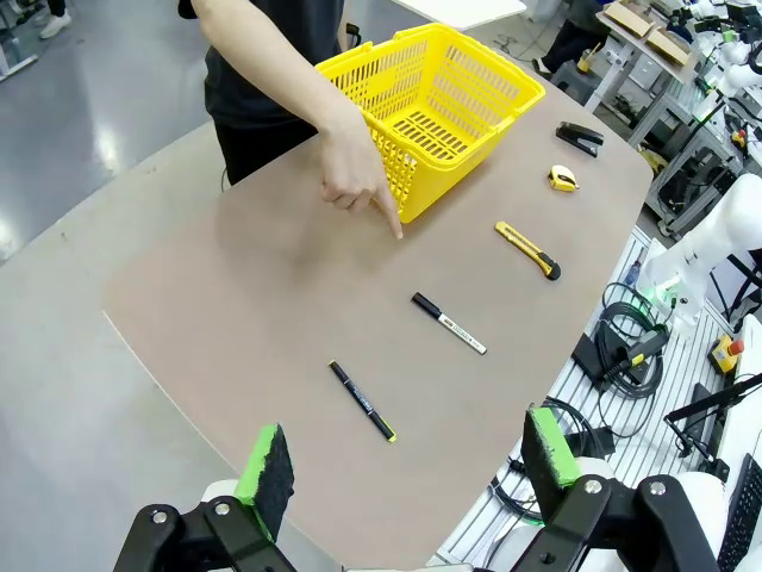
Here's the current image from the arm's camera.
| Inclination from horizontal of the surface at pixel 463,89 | 84 deg |
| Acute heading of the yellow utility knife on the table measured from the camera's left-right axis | 45 deg |
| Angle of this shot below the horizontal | 60 deg |
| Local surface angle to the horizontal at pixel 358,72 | 83 deg |
